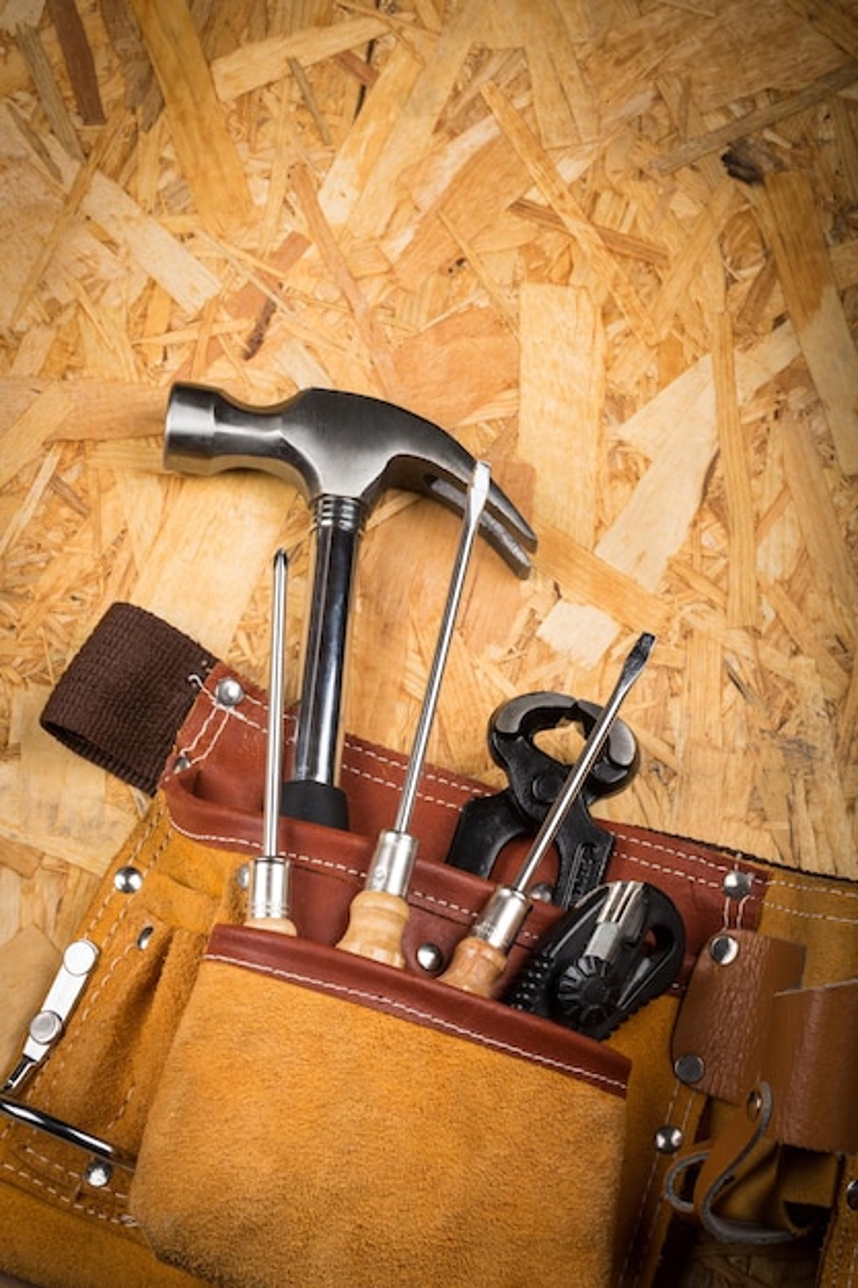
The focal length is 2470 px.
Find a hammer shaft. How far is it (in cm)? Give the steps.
Pixel: (324, 665)
Edges: (311, 817), (340, 496)
Size in pixels = √((340 − 311)² + (817 − 496)²) = 322 px
Actual size ≈ 10.6 cm
Depth = focal length × actual size / size in pixels = 2470 × 10.6 / 322 = 81.3 cm
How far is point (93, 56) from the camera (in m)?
0.92
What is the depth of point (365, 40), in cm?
92.8
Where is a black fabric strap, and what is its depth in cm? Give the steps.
Pixel: (128, 694)
Edges: (97, 764), (161, 620)
Size in pixels = √((161 − 97)² + (764 − 620)²) = 158 px
Actual size ≈ 5.3 cm
Depth = focal length × actual size / size in pixels = 2470 × 5.3 / 158 = 82.9 cm
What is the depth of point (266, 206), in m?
0.91
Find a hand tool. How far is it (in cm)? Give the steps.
Pixel: (396, 840)
Edges: (371, 955), (482, 461)
Size in pixels = √((482 − 371)² + (955 − 461)²) = 506 px
Actual size ≈ 15.2 cm
Depth = focal length × actual size / size in pixels = 2470 × 15.2 / 506 = 74.2 cm
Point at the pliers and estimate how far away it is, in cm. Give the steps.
Pixel: (542, 791)
Edges: (552, 900), (570, 698)
Size in pixels = √((570 − 552)² + (900 − 698)²) = 203 px
Actual size ≈ 6.7 cm
Depth = focal length × actual size / size in pixels = 2470 × 6.7 / 203 = 81.5 cm
